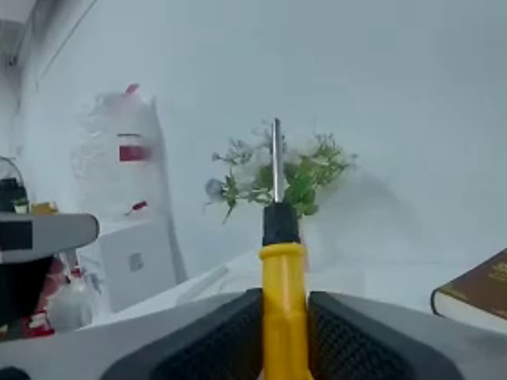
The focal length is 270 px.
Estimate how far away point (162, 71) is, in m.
1.017
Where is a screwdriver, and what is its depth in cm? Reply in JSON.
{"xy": [283, 324], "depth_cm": 10.0}
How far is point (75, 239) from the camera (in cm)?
16.8
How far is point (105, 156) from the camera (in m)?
0.886
